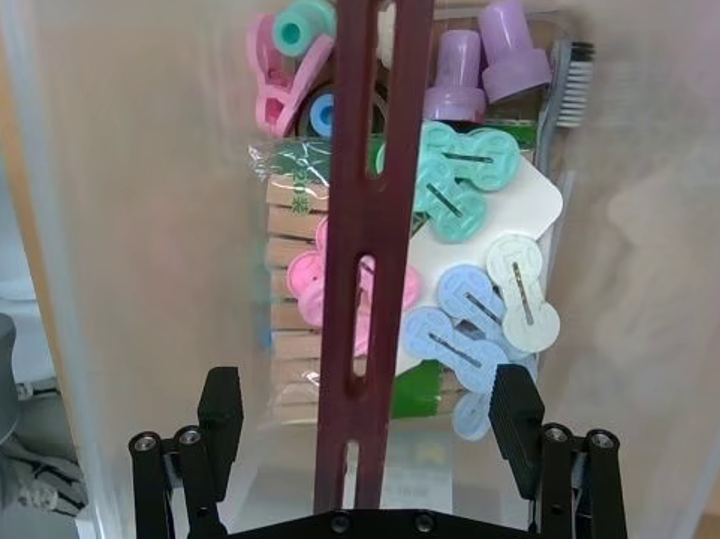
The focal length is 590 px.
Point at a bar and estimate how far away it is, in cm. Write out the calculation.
Position in the image: (374, 189)
Endpoints: (328, 236), (407, 240)
Span in the image = √((407 − 328)² + (240 − 236)²) = 79 px
Physical span ≈ 1.6 cm
Depth = focal length × physical span ÷ span in the image = 590 × 1.6 ÷ 79 = 11.9 cm
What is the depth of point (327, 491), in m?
0.155
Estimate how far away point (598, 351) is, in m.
0.312
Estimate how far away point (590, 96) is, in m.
0.251
